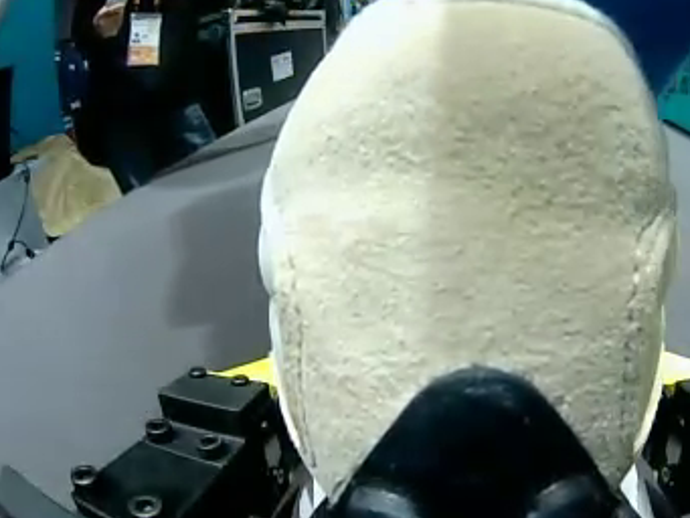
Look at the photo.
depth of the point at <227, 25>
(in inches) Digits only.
72.7
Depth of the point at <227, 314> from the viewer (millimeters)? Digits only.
206
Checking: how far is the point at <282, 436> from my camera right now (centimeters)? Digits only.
8.9
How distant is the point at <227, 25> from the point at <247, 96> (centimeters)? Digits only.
39.3
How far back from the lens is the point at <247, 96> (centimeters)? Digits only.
210.8
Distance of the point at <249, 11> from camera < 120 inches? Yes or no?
Yes
